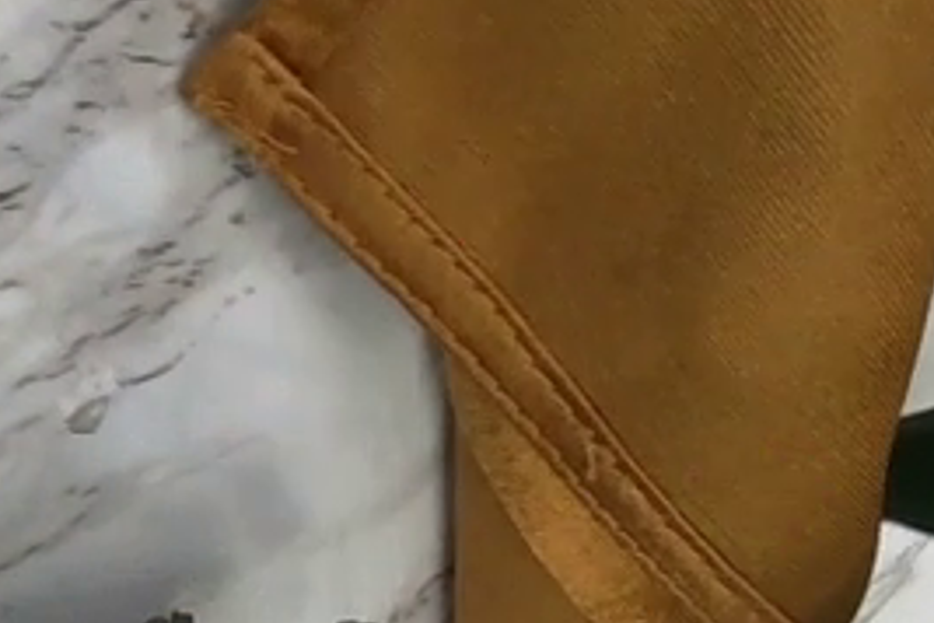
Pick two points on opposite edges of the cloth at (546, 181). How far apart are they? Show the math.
Real span ~ 7.6 cm
Edges: (199, 104), (933, 268)
Span in pixels = sqrt((933 - 199)**2 + (268 - 104)**2) = 752 px
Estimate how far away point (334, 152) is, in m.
0.13
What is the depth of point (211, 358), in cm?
14.5
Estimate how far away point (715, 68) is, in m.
0.12
